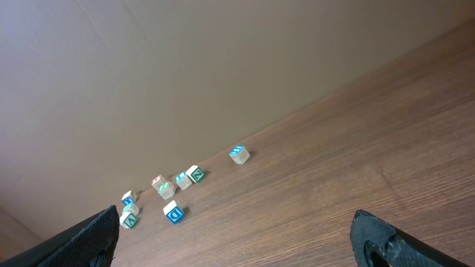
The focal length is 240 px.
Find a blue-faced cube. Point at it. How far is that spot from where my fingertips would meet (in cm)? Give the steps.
Where the fingertips would meet: at (234, 221), depth ~ 9.5 cm
Blue-faced cube: at (174, 212), depth ~ 49.6 cm
Ahead = object depth - fingertip depth = 49.6 - 9.5 = 40.1 cm
Right of the fingertips ~ -12.6 cm
Down from the fingertips ~ 13.0 cm
Total distance = sqrt(ahead**2 + right**2 + down**2) = sqrt(40.1**2 + (-12.6)**2 + 13.0**2) = 44.0 cm
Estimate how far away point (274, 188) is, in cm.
41.1
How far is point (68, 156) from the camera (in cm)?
72.1
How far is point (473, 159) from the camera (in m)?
0.264
